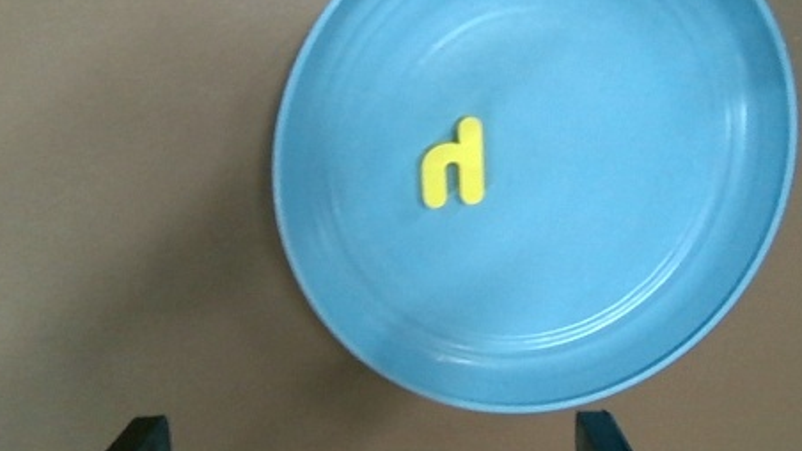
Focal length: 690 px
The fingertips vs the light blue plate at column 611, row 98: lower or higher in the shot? lower
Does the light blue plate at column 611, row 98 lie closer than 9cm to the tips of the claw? no
